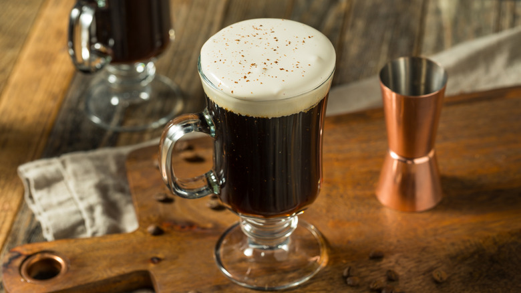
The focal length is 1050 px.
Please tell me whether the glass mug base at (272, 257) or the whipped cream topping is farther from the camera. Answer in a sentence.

The glass mug base is the more distant one.

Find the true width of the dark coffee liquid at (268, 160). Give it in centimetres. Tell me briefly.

6.1 cm wide.

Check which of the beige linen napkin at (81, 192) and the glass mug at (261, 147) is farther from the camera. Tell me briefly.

Looks like the beige linen napkin.

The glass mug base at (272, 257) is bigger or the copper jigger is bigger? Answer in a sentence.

The copper jigger is the bigger object.

